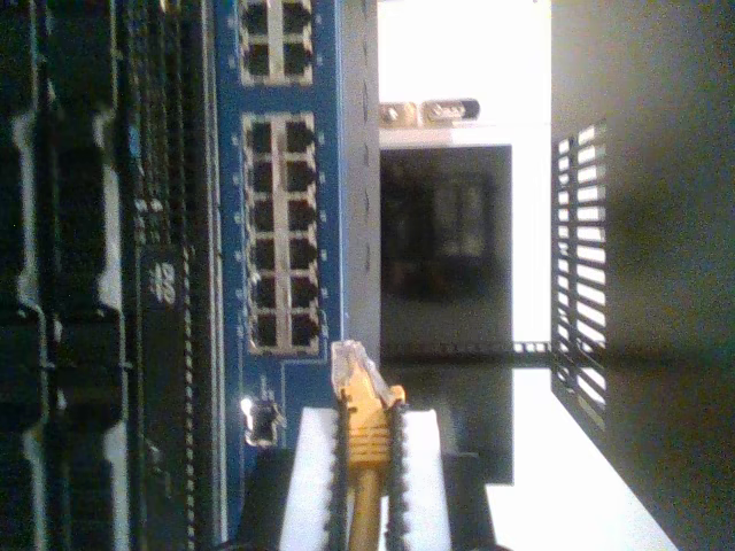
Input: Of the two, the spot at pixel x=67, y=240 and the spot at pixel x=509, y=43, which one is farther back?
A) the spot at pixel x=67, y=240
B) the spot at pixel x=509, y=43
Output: B
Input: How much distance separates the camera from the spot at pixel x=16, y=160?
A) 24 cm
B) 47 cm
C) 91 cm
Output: A
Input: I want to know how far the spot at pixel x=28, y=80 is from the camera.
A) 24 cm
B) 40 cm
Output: A
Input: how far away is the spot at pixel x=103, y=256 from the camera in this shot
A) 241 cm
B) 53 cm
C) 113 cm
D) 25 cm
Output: D
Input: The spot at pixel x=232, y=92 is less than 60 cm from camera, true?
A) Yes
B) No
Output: A
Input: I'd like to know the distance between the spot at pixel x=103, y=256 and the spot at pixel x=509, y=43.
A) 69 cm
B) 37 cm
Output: A
